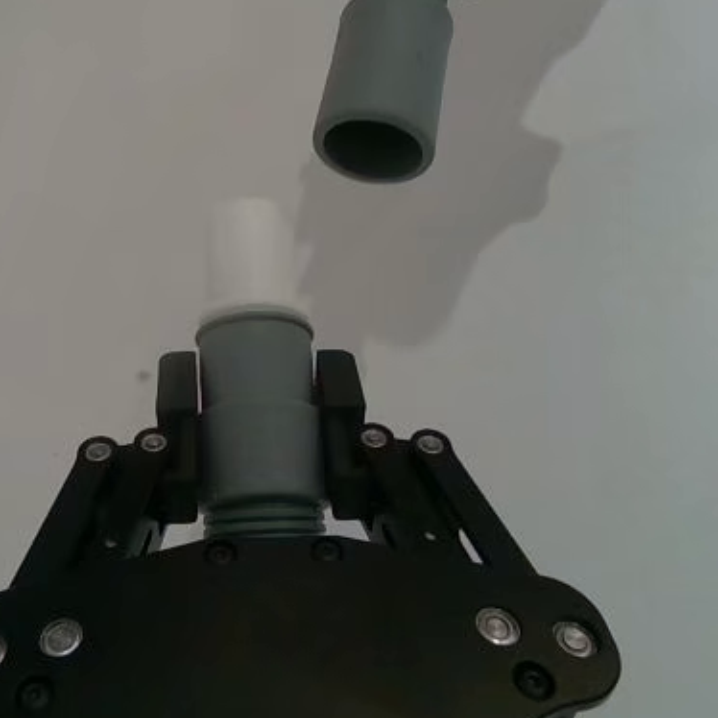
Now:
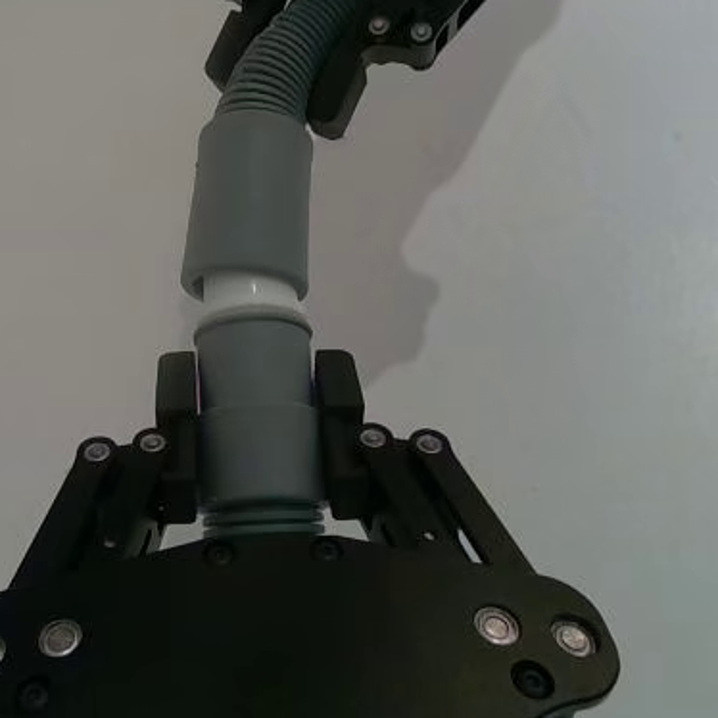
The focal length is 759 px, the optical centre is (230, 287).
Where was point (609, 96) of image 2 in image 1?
[701, 3]
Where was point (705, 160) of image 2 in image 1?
out of view
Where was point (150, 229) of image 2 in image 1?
[230, 139]
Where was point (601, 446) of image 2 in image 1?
[673, 344]
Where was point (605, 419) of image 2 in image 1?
[679, 319]
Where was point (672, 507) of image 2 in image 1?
out of view
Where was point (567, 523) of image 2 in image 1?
[635, 415]
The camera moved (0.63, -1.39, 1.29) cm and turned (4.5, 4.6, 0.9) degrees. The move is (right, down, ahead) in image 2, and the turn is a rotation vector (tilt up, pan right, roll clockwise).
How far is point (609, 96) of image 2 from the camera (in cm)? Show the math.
Same point in image 1: (701, 3)
Lens distortion: too large to triangulate
Depth by eye: about 30.3 cm
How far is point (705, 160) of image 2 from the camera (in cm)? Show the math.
Same point in image 1: out of view, so can't triangulate
Depth by eye: about 27.6 cm
